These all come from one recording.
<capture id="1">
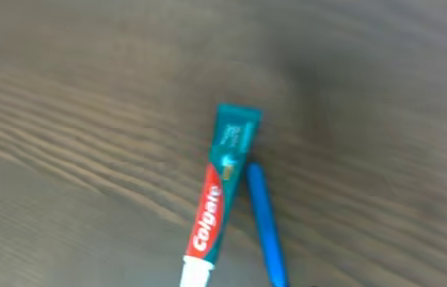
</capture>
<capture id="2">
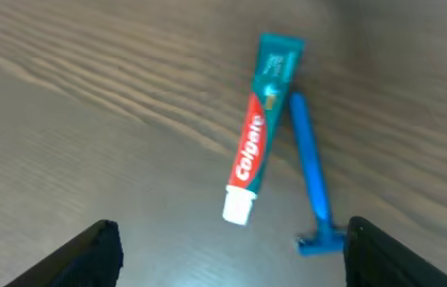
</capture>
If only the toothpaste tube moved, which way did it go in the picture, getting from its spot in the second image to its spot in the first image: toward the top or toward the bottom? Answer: toward the bottom
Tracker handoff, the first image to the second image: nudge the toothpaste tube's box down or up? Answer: up
